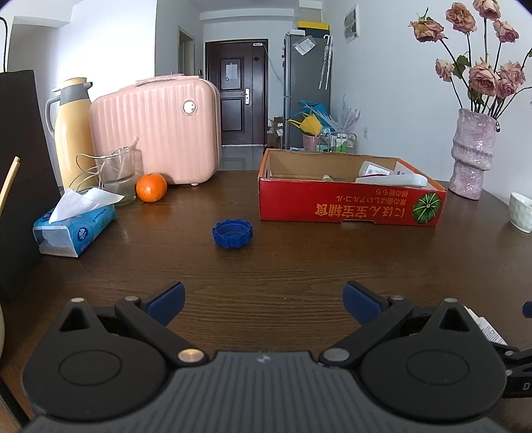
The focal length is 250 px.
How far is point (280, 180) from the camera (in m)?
0.35
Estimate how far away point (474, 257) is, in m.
0.28
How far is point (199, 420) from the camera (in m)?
0.04
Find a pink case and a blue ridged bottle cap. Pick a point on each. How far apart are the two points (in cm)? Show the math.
Pink case: at (174, 116), depth ~ 44.0 cm
Blue ridged bottle cap: at (229, 233), depth ~ 33.8 cm
Difference across the image ~ 26.0 cm
Depth difference = 44.0 - 33.8 = 10.2 cm
Distance = sqrt(difference across the image**2 + depth difference**2) = sqrt(26.0**2 + 10.2**2) = 27.9 cm
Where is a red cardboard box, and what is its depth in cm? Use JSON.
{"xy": [294, 191], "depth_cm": 35.7}
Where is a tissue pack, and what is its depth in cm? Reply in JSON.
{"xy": [67, 238], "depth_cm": 26.6}
